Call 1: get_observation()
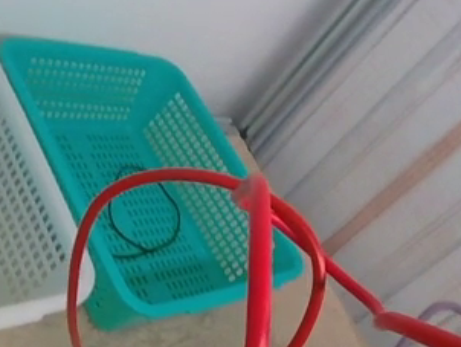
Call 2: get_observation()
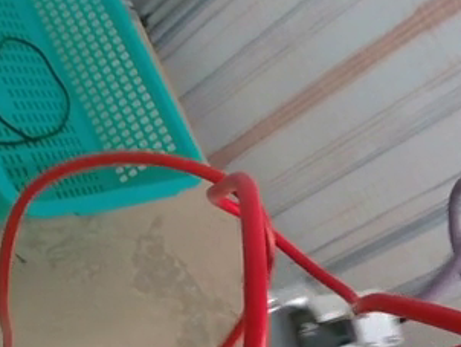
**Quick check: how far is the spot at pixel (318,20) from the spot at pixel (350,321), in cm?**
66.1 centimetres.

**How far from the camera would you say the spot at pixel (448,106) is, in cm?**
75.4 centimetres.

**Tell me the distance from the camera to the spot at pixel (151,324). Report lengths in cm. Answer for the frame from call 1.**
63.6 centimetres.

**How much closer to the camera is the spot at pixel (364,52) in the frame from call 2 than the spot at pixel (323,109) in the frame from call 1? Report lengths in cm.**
17.1 centimetres.

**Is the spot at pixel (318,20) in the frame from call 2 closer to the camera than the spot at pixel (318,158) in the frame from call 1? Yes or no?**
Yes.

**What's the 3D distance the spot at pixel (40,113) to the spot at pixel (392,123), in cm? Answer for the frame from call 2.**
44.4 centimetres.

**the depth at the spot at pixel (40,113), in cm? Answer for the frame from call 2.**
64.5 centimetres.

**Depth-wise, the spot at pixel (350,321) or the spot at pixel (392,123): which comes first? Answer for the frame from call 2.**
The spot at pixel (350,321).

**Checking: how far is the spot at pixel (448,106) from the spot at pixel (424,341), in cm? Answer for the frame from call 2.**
30.8 centimetres.

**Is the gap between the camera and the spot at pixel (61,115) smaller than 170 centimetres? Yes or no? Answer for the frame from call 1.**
Yes.

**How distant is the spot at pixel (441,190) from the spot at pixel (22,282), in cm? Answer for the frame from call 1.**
58.1 centimetres.

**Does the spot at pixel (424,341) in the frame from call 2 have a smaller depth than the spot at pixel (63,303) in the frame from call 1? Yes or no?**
No.

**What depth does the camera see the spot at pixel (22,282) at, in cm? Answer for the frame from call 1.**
53.6 centimetres.

